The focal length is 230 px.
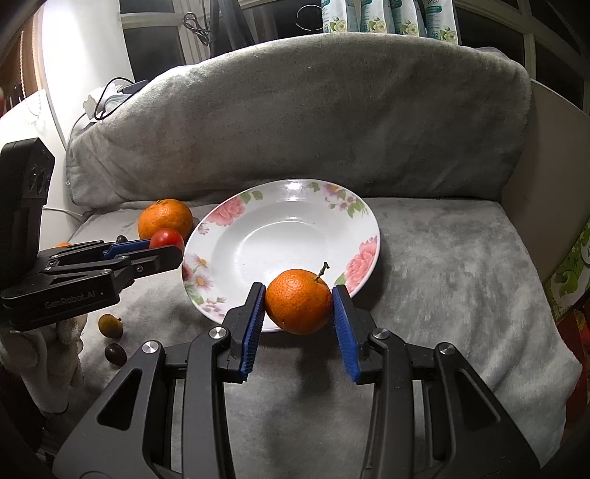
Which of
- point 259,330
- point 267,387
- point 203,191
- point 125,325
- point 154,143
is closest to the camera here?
point 259,330

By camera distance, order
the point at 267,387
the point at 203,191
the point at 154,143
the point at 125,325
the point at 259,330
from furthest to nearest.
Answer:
the point at 203,191, the point at 154,143, the point at 125,325, the point at 267,387, the point at 259,330

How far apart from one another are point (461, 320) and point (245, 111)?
0.280 m

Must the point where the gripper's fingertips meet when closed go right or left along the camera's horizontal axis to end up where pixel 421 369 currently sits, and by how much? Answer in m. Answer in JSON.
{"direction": "right", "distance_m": 0.044}

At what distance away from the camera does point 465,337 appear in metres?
0.120

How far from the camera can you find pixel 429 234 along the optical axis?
0.666 feet

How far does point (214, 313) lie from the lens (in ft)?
0.490

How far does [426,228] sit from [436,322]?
10.4 centimetres

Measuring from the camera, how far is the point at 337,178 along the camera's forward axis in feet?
0.845

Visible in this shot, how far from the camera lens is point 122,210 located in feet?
1.219

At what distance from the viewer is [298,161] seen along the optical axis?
253 millimetres

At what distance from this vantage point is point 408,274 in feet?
0.578

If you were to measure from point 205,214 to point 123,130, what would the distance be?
0.189 metres

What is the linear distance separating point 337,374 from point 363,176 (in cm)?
20.5

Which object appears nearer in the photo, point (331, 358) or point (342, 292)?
point (342, 292)

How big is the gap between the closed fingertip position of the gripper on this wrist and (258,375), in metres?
0.070

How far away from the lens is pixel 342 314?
96 mm

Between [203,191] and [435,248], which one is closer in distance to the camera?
[435,248]

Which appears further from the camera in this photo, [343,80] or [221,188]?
[221,188]

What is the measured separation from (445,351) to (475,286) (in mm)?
132

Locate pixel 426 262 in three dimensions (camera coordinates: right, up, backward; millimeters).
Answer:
(118, -27, -181)

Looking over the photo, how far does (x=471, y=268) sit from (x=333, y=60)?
0.233m

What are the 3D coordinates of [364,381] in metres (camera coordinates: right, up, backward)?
(0.024, -0.051, -0.064)

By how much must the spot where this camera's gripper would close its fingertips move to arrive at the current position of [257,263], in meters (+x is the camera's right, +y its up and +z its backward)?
(-0.038, 0.007, -0.085)

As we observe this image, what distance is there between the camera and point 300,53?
0.169 meters

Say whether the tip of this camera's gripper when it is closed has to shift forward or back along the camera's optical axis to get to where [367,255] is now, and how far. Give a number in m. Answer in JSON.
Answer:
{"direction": "forward", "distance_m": 0.038}

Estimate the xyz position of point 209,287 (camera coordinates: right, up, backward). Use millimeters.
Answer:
(-73, -47, -178)
